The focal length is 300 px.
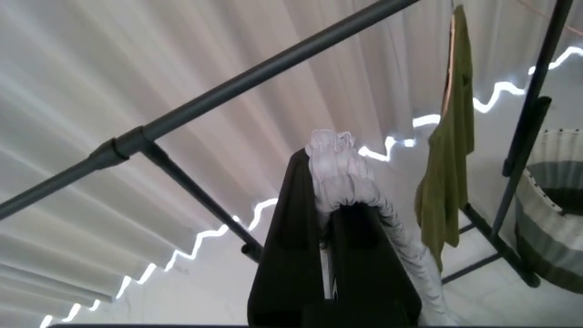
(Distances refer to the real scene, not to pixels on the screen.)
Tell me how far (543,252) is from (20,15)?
164.7cm

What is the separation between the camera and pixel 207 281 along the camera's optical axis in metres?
1.484

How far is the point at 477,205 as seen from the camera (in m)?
1.271

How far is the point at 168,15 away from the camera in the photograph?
33.90 inches

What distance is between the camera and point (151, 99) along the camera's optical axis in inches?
40.18

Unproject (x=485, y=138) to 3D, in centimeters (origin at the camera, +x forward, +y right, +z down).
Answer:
(144.9, 96.6, -13.2)

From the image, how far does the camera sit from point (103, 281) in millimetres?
1545

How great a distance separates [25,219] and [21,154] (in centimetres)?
32.7

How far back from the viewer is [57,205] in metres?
1.151

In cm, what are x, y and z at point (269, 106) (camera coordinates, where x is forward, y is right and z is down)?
(120.3, -8.5, -24.1)

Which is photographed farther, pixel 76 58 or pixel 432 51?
pixel 432 51

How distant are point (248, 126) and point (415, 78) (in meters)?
0.790

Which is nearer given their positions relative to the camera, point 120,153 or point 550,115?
point 120,153

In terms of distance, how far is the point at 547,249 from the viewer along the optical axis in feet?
2.958

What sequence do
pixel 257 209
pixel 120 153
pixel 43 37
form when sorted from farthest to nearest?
1. pixel 257 209
2. pixel 43 37
3. pixel 120 153

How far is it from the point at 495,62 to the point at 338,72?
849mm

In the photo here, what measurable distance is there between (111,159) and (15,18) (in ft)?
2.254

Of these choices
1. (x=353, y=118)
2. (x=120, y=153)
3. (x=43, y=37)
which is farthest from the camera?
(x=353, y=118)

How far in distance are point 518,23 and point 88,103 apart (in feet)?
5.756

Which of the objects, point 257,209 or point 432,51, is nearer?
point 432,51

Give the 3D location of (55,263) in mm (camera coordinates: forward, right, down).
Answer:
(1350, -1088, 454)

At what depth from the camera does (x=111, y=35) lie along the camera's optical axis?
0.846 m

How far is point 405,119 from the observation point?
58.28 inches
